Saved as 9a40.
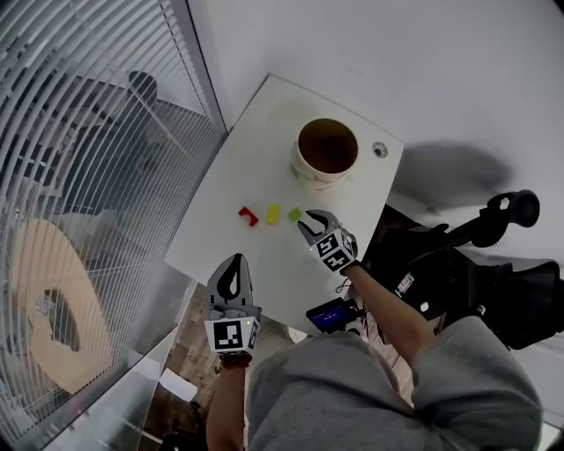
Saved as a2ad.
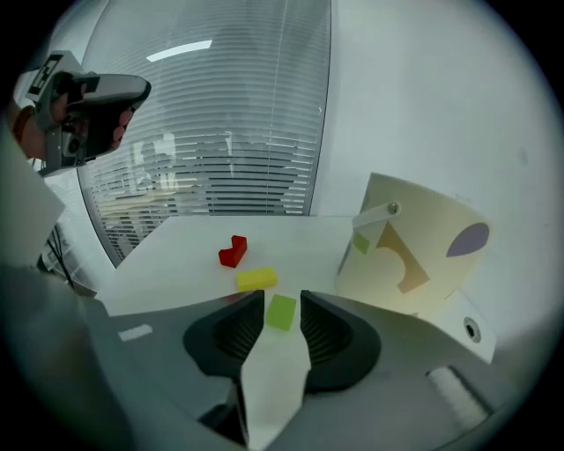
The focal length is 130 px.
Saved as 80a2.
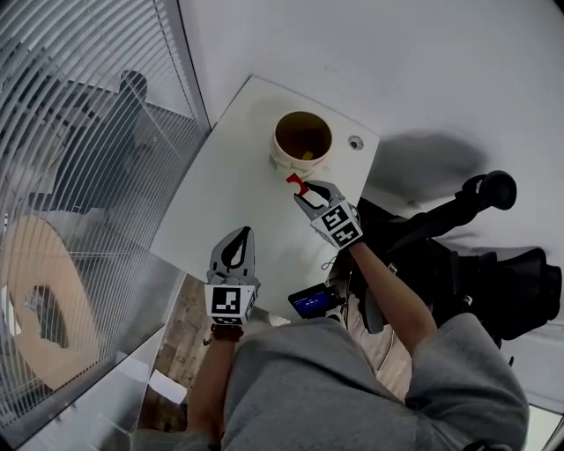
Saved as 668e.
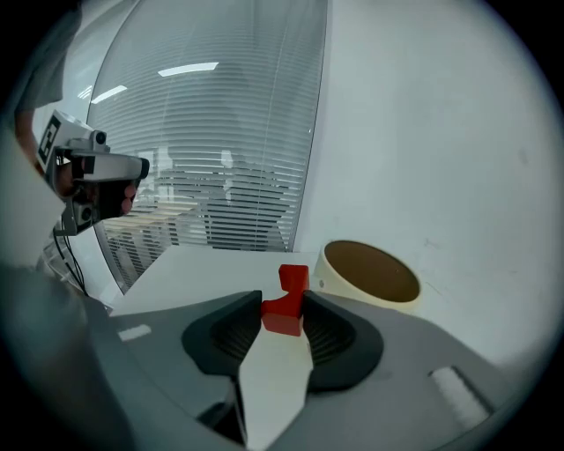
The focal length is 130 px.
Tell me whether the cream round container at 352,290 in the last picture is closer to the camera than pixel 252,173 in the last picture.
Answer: Yep
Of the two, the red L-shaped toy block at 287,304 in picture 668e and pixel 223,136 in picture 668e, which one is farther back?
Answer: Pixel 223,136 in picture 668e is farther.
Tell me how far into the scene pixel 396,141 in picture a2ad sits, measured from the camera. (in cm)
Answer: It's 36.0 cm away.
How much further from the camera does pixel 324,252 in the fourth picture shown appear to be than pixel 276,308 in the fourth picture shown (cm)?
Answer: 12.4 cm behind.
